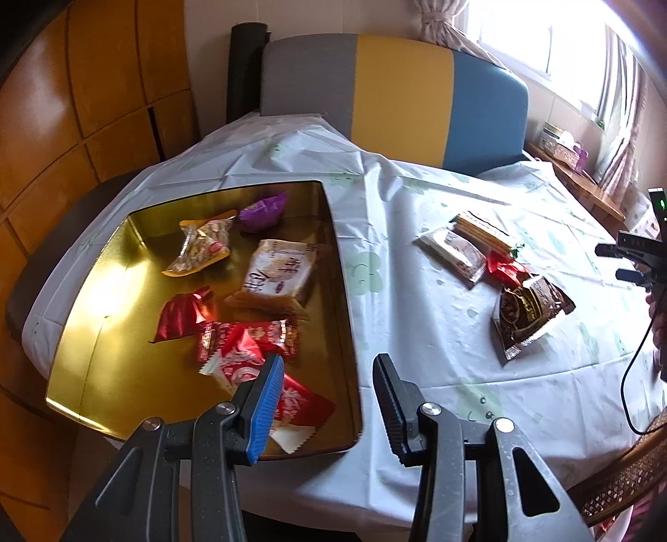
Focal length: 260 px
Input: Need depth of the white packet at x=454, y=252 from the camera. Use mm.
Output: 262 millimetres
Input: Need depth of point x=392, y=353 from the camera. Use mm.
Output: 204 millimetres
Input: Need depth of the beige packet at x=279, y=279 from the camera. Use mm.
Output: 207 millimetres
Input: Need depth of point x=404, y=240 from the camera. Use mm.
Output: 292 millimetres
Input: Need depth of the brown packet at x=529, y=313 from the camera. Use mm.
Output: 191 millimetres
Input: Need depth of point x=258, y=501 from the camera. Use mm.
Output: 127 millimetres
